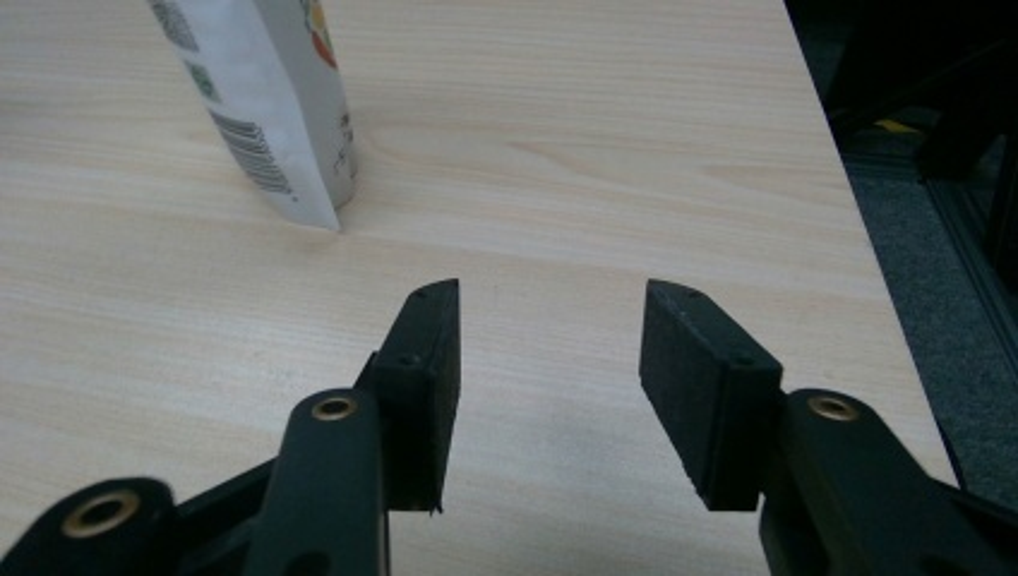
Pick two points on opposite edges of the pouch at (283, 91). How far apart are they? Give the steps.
Physical size ≈ 4.7 cm
Opposite edges: (219, 127), (336, 62)
Size in the image = √((336 − 219)² + (127 − 62)²) = 134 px
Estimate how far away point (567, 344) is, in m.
0.168
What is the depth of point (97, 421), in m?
0.155
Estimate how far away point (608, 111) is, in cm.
25.7
